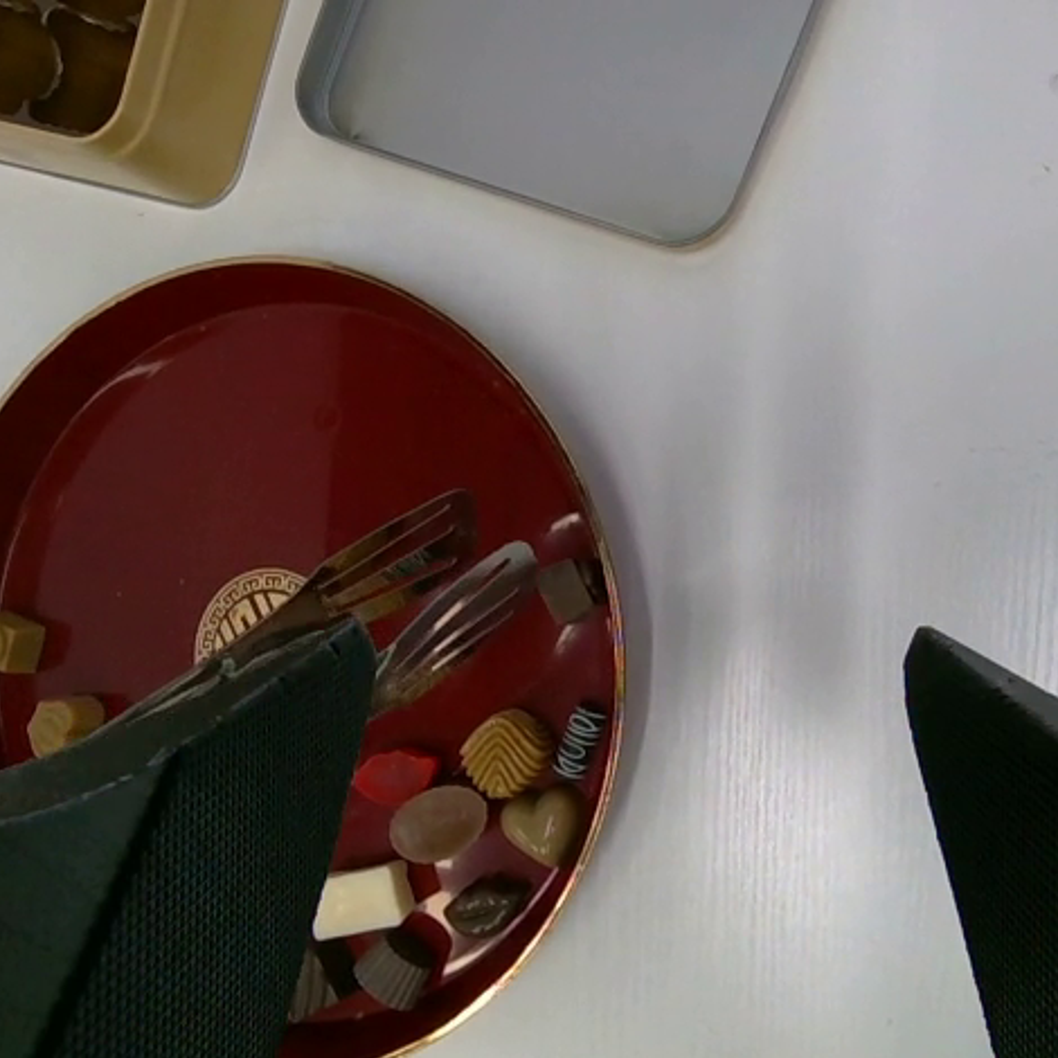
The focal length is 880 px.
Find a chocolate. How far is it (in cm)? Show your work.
Position in the image: (480, 912)
Endpoints: (460, 930), (518, 880)
Apparent size = √((518 - 460)² + (930 - 880)²) = 77 px
Real size ≈ 2.6 cm
Depth = focal length · real size / apparent size = 880 · 2.6 / 77 = 29.7 cm
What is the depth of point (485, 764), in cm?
30.0
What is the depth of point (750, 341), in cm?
30.6
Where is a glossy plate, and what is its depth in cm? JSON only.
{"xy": [230, 422], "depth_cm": 35.3}
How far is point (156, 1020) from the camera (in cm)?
8.6
